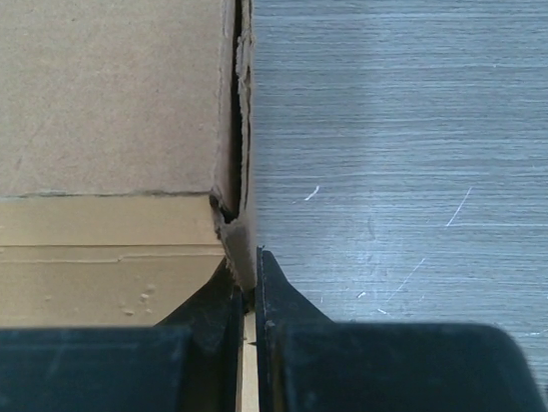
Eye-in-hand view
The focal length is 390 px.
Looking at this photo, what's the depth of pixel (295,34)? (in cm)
That's 23.7 centimetres.

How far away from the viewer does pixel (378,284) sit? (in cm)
Depth: 25.4 centimetres.

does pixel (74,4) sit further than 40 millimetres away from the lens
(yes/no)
yes

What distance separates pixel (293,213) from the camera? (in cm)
Close to 24.8 centimetres.

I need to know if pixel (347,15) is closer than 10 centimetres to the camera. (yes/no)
no

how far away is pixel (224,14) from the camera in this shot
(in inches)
The camera is 3.2 inches from pixel (224,14).

